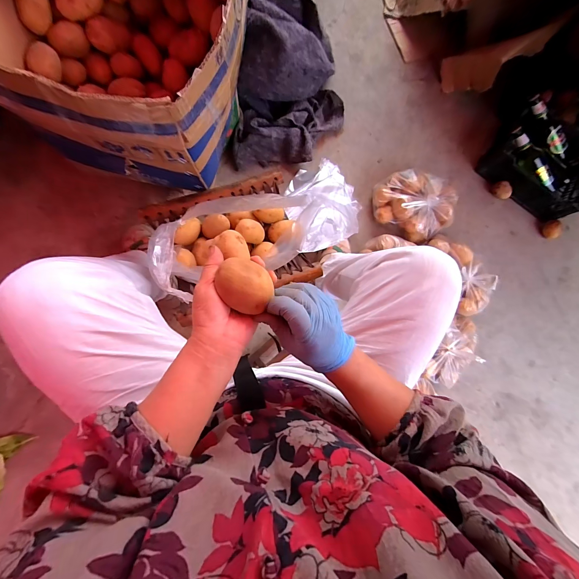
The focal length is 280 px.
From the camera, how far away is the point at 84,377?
346mm

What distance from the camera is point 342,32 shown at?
0.951 meters

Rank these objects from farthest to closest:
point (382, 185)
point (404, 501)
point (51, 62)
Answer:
point (382, 185) → point (51, 62) → point (404, 501)

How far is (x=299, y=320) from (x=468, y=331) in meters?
0.771

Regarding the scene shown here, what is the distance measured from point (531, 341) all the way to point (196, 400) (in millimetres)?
1027

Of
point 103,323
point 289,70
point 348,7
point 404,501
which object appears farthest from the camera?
point 348,7

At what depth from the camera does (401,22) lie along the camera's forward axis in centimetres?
94.9

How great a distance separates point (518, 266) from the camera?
90.5cm

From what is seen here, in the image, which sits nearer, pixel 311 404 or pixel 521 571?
pixel 521 571

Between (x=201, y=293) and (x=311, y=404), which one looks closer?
(x=201, y=293)

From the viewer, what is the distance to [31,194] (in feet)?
2.751

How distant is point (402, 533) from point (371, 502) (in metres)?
0.028

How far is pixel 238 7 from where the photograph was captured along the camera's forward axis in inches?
15.11

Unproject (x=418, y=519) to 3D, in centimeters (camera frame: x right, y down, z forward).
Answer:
(9.6, 17.1, 20.9)

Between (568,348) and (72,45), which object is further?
(568,348)

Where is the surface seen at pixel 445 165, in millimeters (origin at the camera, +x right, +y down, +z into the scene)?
(522, -416, 939)

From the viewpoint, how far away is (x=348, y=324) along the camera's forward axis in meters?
0.460

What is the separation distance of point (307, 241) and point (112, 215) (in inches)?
25.39

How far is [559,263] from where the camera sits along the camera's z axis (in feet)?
2.910

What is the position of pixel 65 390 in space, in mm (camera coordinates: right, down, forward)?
(-279, 126, 350)

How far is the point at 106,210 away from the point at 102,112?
1.774 feet

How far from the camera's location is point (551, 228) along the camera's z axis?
2.921 feet

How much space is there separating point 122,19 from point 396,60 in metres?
0.870
